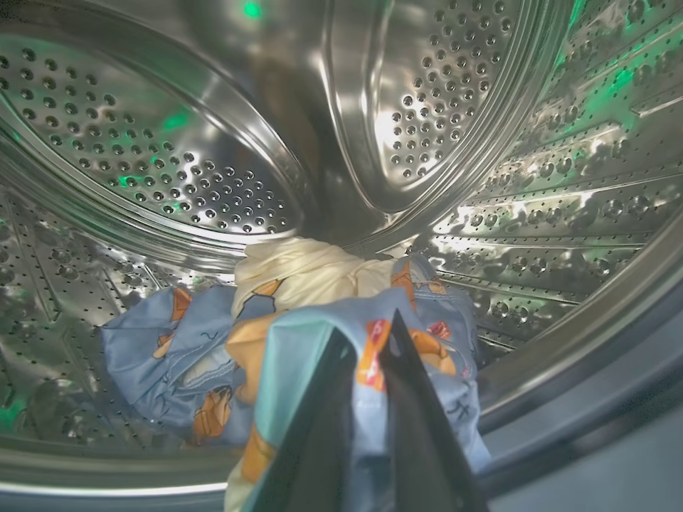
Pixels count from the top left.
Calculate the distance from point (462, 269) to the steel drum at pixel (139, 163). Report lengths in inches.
12.9 inches

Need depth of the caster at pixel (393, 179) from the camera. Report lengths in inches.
No caster visible

